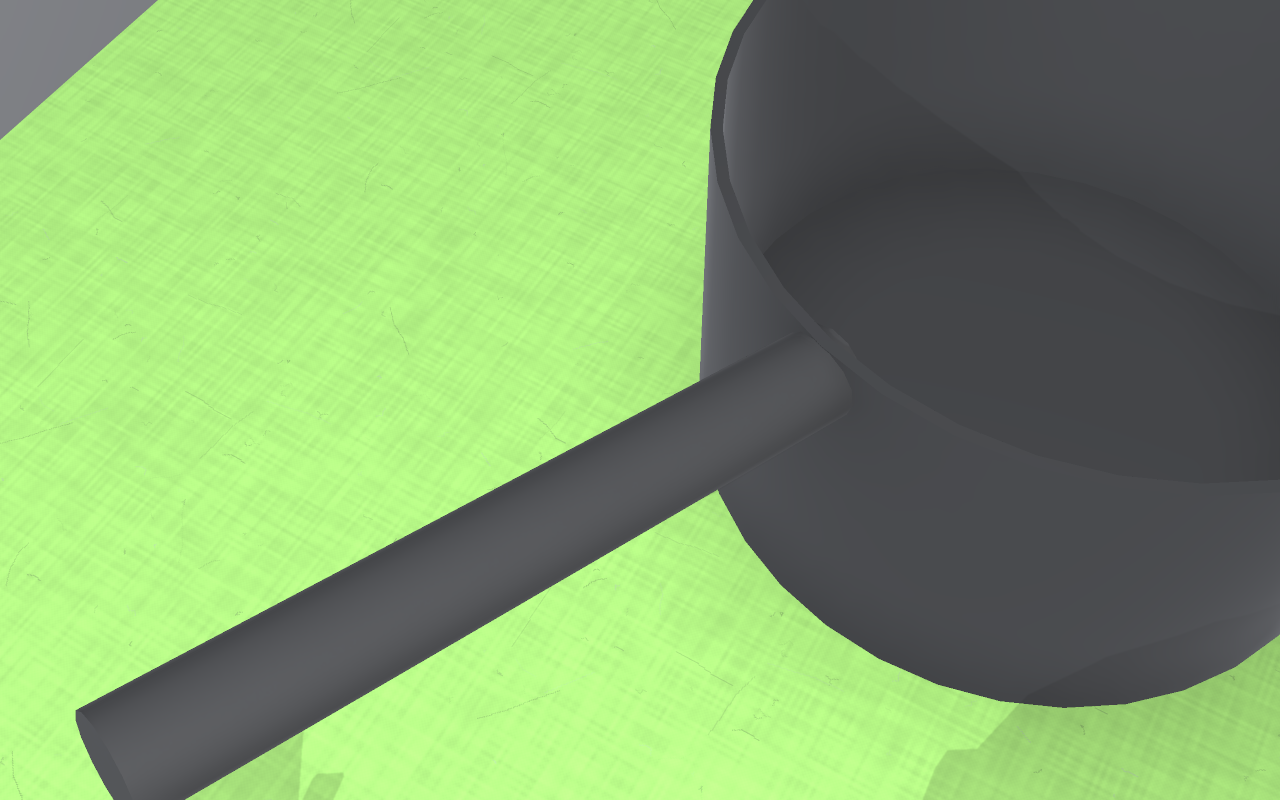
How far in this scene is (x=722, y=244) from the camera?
1.204 ft

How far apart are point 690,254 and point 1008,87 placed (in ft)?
0.372

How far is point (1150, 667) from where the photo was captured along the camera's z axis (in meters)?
0.388

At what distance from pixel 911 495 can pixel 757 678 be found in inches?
3.52

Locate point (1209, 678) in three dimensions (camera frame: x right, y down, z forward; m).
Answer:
(0.154, 0.075, 0.414)

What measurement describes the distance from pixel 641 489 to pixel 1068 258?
243mm

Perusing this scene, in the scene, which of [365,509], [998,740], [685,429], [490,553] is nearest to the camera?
[490,553]

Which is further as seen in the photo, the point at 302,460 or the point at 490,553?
the point at 302,460

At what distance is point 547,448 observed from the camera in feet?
1.482

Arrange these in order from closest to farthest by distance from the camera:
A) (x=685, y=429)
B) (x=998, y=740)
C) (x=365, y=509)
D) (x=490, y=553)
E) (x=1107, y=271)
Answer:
(x=490, y=553), (x=685, y=429), (x=998, y=740), (x=365, y=509), (x=1107, y=271)

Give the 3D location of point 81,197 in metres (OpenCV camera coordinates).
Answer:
(-0.184, -0.067, 0.504)

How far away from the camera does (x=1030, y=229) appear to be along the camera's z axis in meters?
0.498

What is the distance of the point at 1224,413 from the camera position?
458 millimetres

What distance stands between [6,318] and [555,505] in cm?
26.1

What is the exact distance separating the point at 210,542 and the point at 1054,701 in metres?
0.236

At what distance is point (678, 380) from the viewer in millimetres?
466

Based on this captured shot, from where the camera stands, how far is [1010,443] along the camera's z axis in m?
0.451

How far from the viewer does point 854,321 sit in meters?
0.475

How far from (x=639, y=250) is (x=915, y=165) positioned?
9.7 centimetres

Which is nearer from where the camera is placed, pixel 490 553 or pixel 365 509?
pixel 490 553

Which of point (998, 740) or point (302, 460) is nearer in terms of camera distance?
point (998, 740)

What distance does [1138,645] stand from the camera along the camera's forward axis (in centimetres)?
37.6

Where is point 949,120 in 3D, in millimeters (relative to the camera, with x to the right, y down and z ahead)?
(100, -90, 494)
